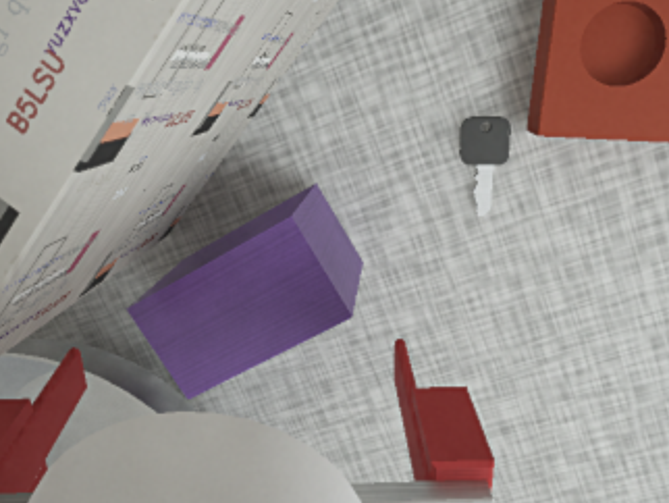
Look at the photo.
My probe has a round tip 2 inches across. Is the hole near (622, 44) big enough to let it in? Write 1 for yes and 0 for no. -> 0
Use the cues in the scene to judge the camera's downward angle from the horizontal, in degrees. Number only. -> 72
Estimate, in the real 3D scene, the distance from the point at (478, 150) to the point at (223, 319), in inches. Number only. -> 5
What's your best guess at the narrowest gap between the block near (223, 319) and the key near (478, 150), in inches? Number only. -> 2
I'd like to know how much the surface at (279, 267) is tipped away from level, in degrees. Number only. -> 0
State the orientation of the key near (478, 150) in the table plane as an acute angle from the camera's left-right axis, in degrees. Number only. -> 89
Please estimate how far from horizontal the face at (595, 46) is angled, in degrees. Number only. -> 0
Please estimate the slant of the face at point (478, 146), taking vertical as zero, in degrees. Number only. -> 90
